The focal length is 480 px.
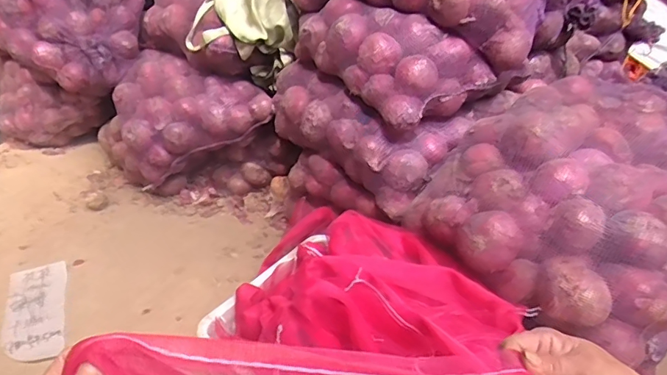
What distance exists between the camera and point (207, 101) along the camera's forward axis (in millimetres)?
1330

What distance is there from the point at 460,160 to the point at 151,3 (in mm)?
1129

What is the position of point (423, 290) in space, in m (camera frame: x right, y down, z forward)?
(0.148, 0.168, 0.797)

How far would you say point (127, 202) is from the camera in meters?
1.50

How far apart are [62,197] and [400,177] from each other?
108.4 centimetres

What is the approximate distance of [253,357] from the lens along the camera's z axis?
0.35 meters

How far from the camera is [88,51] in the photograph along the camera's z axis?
1.34 meters

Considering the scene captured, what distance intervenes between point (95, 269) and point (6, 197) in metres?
0.45

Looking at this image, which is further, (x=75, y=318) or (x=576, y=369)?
(x=75, y=318)

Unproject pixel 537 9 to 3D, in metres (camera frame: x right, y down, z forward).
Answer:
(0.411, -0.359, 0.993)

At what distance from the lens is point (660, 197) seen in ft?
2.56

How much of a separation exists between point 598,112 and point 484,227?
351mm

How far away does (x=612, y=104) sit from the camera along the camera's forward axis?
0.97 m

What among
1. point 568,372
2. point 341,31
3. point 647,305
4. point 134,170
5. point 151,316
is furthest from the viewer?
point 134,170

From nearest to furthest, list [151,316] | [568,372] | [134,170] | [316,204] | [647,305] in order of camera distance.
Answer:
[568,372] < [647,305] < [151,316] < [316,204] < [134,170]

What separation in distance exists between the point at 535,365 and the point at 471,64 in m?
0.77

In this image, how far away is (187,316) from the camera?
3.799 ft

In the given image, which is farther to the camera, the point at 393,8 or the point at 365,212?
the point at 365,212

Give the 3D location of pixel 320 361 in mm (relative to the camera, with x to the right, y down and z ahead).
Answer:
(-10, 126, 348)

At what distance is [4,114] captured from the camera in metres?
1.53

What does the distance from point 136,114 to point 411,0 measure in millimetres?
802

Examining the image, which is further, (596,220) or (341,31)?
(341,31)

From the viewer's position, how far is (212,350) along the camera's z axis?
34.4 centimetres
